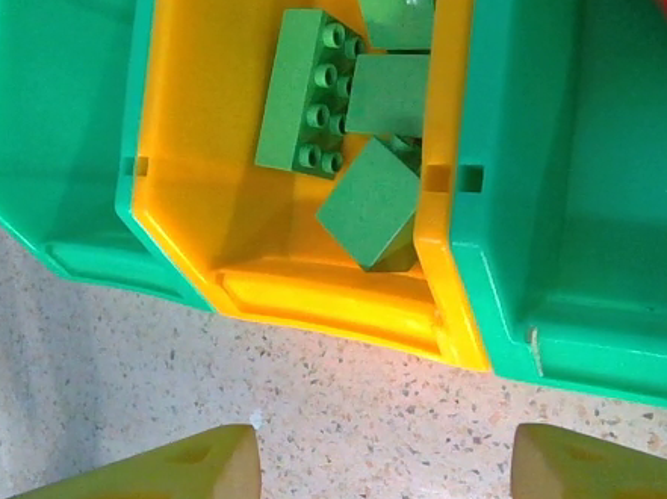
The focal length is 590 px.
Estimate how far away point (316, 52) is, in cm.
22.8
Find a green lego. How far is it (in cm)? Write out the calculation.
Pixel: (304, 121)
Opposite edges: (297, 171), (326, 13)
Span in pixels = √((326 - 297)² + (171 - 13)²) = 161 px
Actual span ≈ 6.2 cm
Depth = focal length · actual span / span in pixels = 590 · 6.2 / 161 = 22.7 cm
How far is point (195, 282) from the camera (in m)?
0.231
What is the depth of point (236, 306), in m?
0.236
